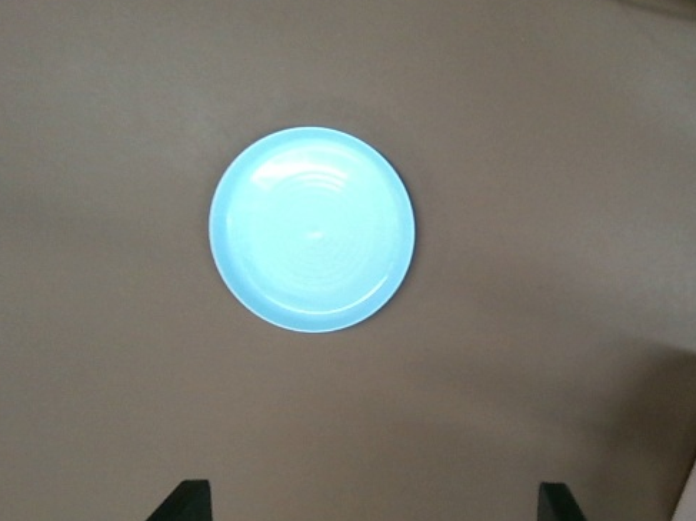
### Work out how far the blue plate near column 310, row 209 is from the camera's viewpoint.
51.0 centimetres, roughly.

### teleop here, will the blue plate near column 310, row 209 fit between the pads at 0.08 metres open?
No

